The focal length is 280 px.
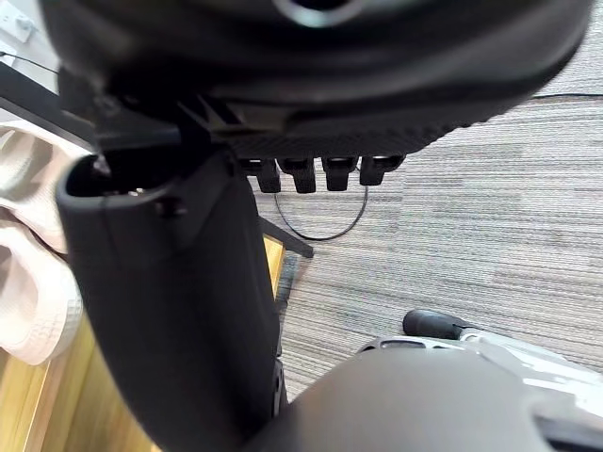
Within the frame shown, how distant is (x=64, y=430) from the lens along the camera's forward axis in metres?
0.256

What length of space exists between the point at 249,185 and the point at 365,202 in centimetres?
59.7

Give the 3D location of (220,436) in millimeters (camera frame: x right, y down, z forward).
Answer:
(-20, 48, 66)

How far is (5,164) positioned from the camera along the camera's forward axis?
0.268m

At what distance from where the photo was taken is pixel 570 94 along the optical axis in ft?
1.752

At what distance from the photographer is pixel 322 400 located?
0.080 metres

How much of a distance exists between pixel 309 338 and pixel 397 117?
0.620 meters

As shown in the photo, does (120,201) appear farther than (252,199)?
No

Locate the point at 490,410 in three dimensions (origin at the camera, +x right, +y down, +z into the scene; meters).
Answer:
(0.049, 0.048, 0.075)

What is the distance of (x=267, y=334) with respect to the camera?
70 millimetres

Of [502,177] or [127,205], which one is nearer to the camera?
[127,205]

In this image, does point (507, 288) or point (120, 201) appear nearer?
point (120, 201)

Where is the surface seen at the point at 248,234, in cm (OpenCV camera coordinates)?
(-1.3, 0.1, 6.2)

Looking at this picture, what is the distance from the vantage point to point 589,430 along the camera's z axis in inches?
2.81

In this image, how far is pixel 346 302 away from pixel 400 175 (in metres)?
0.304

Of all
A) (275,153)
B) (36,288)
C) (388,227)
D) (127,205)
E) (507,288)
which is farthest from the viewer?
(388,227)

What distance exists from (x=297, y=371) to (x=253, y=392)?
603mm

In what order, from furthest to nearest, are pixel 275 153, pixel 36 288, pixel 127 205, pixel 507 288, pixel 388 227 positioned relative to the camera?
1. pixel 388 227
2. pixel 507 288
3. pixel 36 288
4. pixel 275 153
5. pixel 127 205

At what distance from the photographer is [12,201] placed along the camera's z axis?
10.56 inches

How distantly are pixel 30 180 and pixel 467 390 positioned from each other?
1.255 ft

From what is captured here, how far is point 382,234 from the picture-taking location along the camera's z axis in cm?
61.2

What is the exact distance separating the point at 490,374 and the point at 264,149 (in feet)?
0.328

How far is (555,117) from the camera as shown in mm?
536
